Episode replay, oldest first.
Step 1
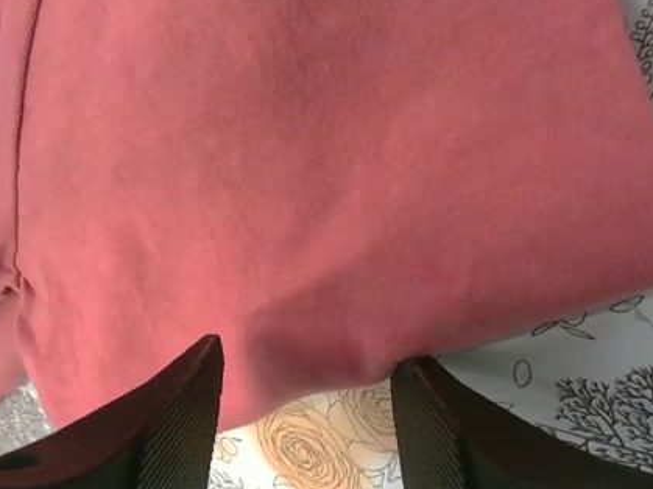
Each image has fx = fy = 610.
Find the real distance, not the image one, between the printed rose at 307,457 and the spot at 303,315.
73 mm.

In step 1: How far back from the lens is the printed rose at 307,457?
192 mm.

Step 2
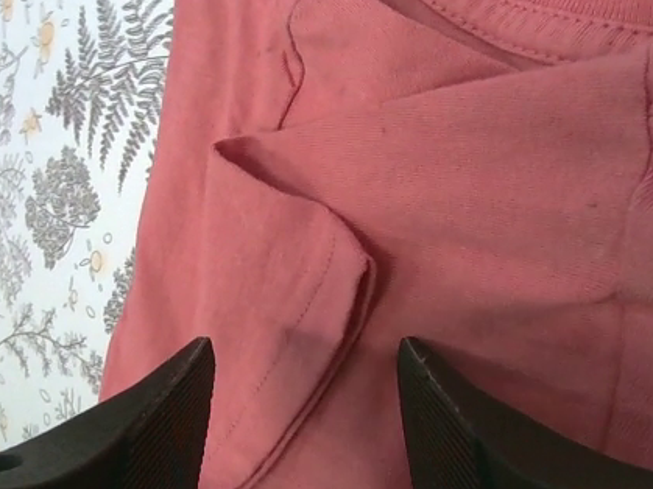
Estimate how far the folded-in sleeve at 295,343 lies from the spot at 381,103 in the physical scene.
65 mm.

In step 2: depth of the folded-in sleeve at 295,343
161 mm.

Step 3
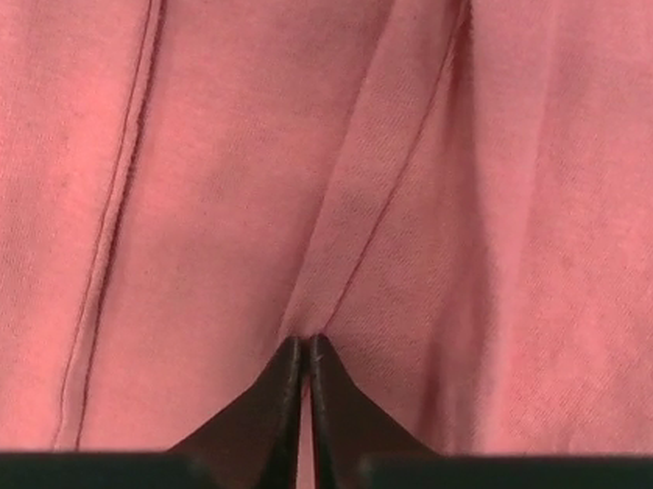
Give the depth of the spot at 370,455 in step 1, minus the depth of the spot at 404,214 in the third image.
25 mm.

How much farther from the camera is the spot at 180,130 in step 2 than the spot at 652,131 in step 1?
115 mm.

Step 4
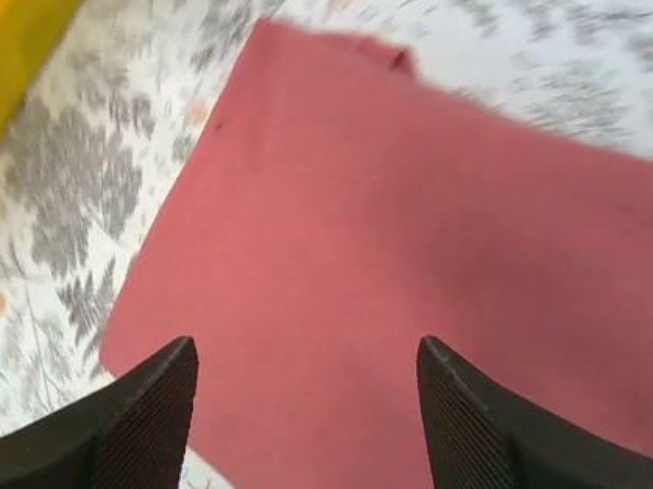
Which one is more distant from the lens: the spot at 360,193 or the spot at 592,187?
The spot at 360,193.

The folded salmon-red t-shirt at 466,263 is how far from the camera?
256 mm.

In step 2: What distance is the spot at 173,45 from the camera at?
212 mm.

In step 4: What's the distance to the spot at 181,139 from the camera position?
364 mm.

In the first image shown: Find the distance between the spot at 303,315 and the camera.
140 mm.

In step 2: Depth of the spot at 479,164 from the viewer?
133 mm.

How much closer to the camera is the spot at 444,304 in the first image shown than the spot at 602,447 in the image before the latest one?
36 mm.

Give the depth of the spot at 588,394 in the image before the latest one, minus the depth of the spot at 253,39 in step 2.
-35 mm.

